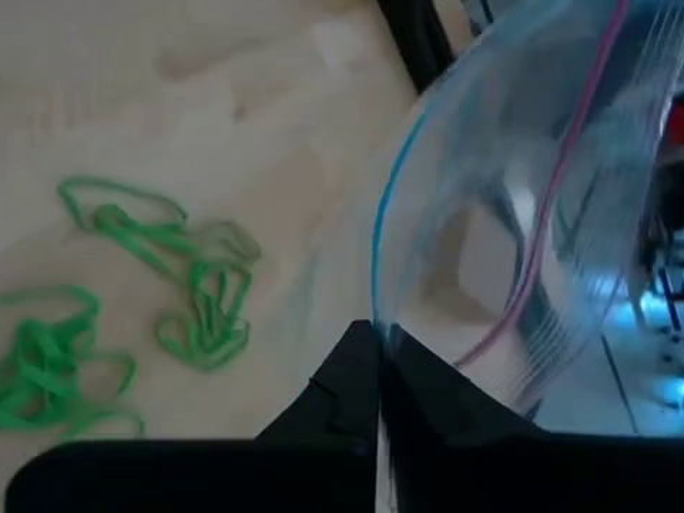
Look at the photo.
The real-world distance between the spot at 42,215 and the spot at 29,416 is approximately 11.0 cm.
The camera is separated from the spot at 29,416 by 24.0 cm.
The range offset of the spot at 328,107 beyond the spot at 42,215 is 17.1 cm.
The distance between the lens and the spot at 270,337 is 35.5 cm.
